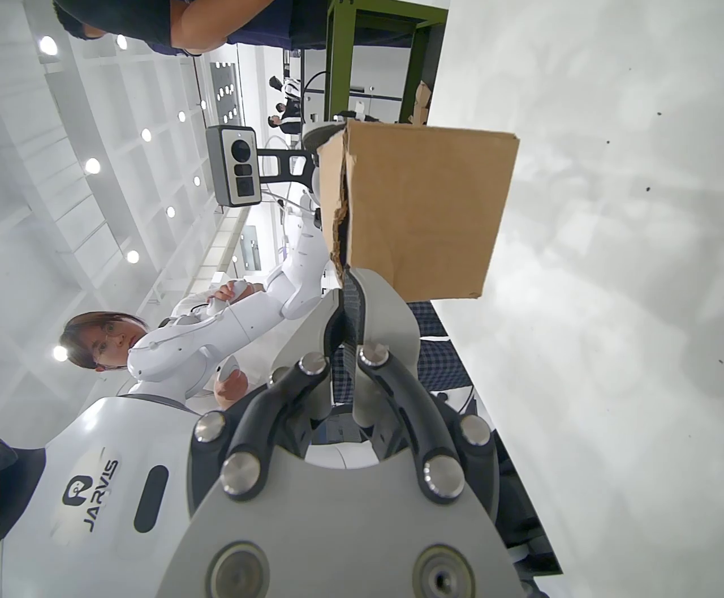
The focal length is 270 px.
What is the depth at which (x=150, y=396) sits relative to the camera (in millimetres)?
413

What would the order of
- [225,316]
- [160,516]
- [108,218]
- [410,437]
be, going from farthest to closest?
1. [108,218]
2. [225,316]
3. [160,516]
4. [410,437]

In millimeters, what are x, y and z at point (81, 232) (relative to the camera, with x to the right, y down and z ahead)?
(-3594, -765, 3313)

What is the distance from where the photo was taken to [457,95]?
399 mm

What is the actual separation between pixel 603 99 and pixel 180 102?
668.9cm

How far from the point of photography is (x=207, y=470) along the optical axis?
60 millimetres

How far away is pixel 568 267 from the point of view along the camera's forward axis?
24.6 cm

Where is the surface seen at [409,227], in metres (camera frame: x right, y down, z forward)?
(0.026, -0.030, 0.129)

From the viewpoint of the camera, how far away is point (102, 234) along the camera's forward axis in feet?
11.79

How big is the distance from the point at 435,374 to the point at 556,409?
621 millimetres

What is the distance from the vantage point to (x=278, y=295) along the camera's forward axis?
1.809ft

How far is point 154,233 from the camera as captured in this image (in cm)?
448.2

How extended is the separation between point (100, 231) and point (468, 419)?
509.5cm

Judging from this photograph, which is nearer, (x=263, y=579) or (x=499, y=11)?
(x=263, y=579)

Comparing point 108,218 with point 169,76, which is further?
point 169,76

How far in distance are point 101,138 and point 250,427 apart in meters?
5.15

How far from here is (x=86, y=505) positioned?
0.839ft

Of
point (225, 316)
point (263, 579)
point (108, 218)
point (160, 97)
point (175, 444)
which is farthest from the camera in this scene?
point (160, 97)

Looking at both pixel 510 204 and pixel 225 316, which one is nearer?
pixel 510 204

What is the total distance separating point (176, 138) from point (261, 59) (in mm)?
2175

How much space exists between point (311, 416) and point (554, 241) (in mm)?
290

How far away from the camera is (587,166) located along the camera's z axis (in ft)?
0.72

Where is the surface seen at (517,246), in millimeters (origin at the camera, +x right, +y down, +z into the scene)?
(192, -52, 311)
